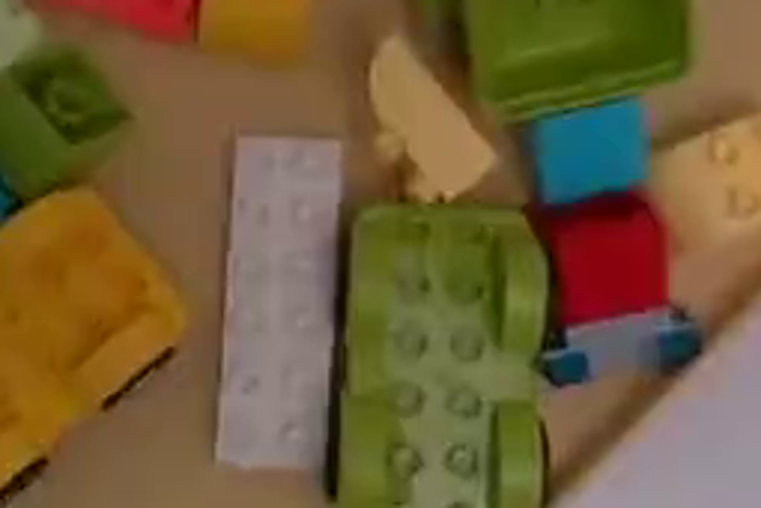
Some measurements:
Relative to the camera, the pale yellow brick at pixel (738, 174) sits at a depth of 34.8 centimeters.
In real life, the long white brick at pixel (285, 303) is about 9.7 centimeters long.
The true width of the long white brick at pixel (285, 303) is 3.3 centimeters.
